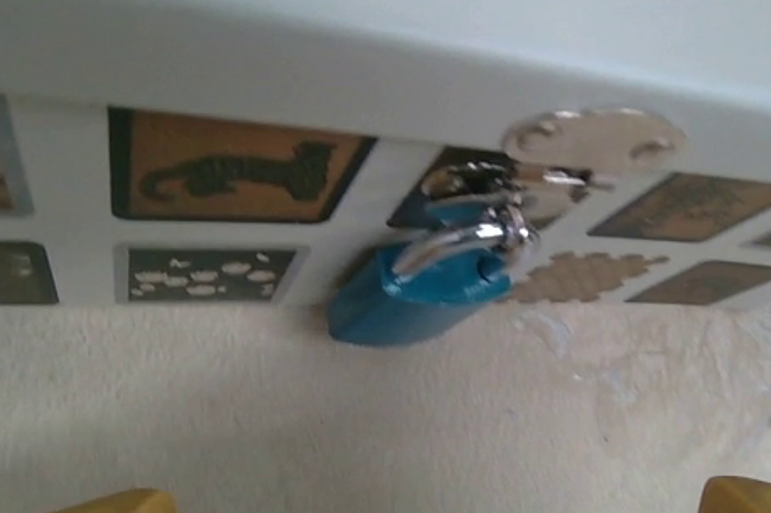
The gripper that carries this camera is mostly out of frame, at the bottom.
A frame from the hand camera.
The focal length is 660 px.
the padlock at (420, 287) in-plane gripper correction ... 0.2 centimeters left, then 2.4 centimeters up
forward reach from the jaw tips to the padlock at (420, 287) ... 2.2 centimeters
